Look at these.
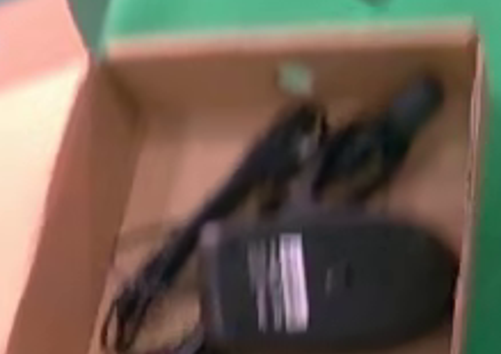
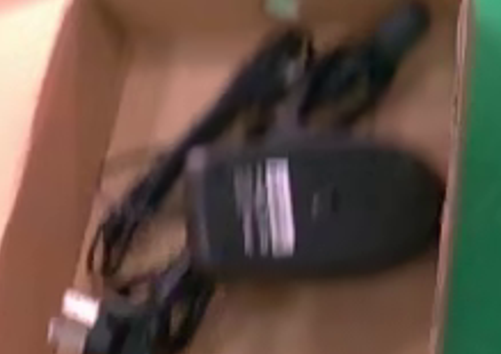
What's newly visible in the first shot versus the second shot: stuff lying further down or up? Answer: up
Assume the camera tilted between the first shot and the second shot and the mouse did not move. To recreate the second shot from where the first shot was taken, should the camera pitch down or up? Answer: down
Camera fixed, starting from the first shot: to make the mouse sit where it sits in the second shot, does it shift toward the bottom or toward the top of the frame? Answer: toward the top
